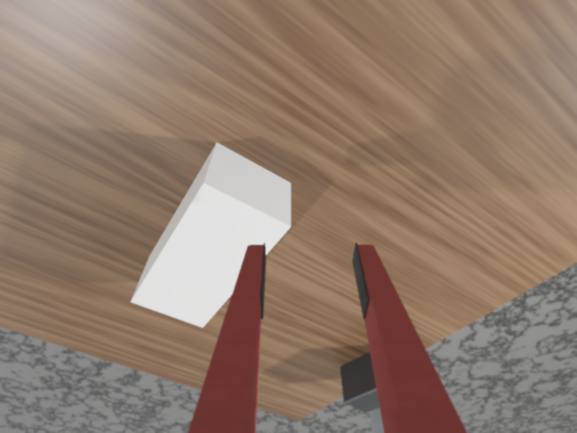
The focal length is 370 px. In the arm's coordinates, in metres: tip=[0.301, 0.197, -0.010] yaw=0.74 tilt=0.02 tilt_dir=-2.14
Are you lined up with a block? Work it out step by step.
Block: pixel (214, 236)
Spot straight below the gripper: (305, 164)
Error right in the picture ≈ -0.044 m
Error up in the picture ≈ -0.018 m
Picture right, in the arm's axes = (cos(yaw), sin(yaw)) = (cos(0.74), sin(0.74)) = (0.738, 0.674)
Picture up, in the arm's axes = (-sin(yaw), cos(yaw)) = (-0.674, 0.738)
Move = error right × picture right + error up × picture up = -0.044 × (0.738, 0.674) + (-0.018) × (-0.674, 0.738) = (-0.020, -0.043) m
Target = tip + move = (0.301, 0.197) + (-0.020, -0.043) = (0.281, 0.154) m
Distance to move = √((-0.020)² + (-0.043)²) = 0.047 m
Lined up (within 0.02 m)? 0.047 ≥ 0.02, so no
